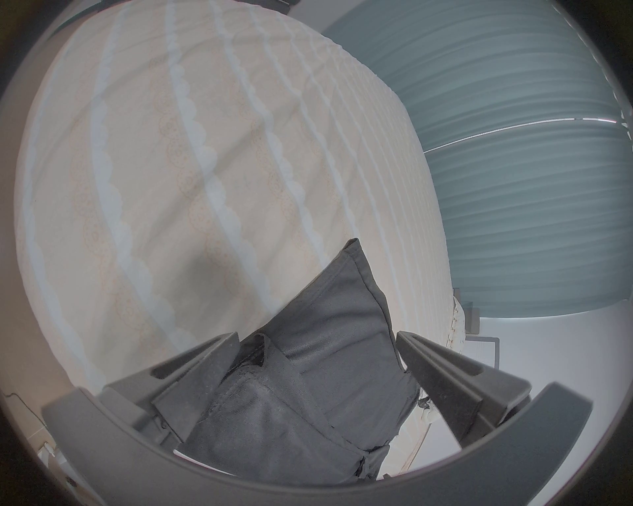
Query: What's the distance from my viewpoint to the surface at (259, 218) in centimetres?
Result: 14.5 centimeters
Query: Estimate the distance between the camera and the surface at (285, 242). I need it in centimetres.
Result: 16.2 centimeters
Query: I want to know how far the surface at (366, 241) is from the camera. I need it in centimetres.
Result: 26.0 centimeters
